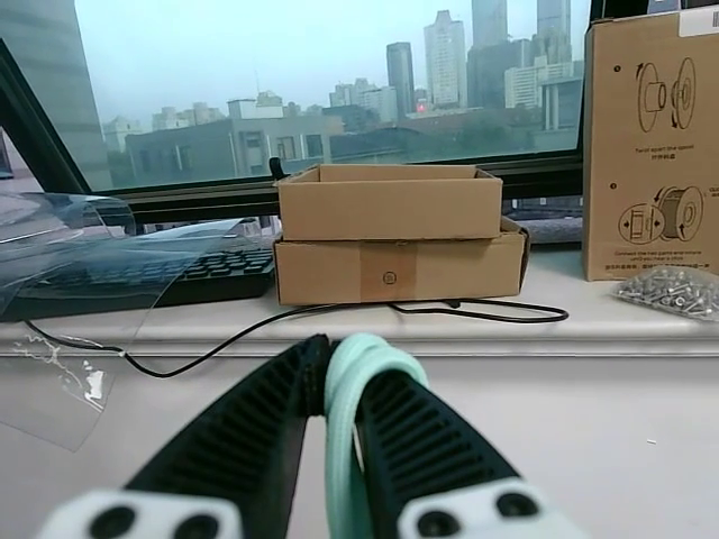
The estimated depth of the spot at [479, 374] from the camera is 41 centimeters.
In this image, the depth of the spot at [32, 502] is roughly 58 centimeters.
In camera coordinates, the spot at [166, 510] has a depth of 7 centimeters.
